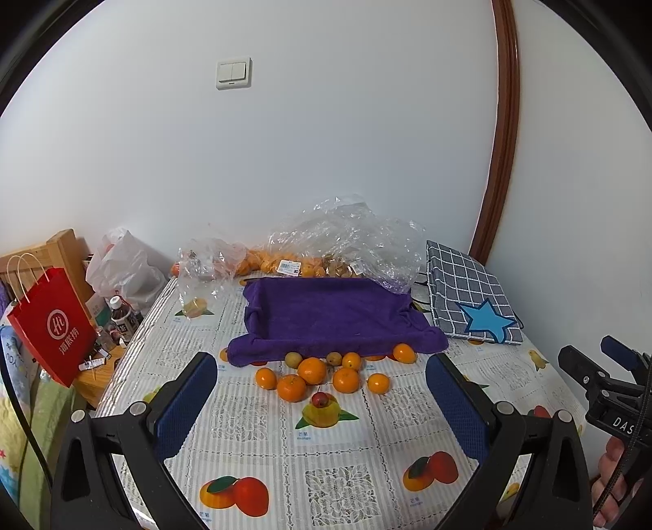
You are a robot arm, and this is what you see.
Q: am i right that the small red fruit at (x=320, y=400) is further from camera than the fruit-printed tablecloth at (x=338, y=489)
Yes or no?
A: yes
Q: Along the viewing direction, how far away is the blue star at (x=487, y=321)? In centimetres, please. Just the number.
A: 49.0
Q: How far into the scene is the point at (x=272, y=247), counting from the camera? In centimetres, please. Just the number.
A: 65.9
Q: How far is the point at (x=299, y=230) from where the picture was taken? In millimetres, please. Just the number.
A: 674
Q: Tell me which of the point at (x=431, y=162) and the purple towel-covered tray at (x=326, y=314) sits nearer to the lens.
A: purple towel-covered tray at (x=326, y=314)
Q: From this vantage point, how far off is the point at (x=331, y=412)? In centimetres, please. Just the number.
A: 32.0
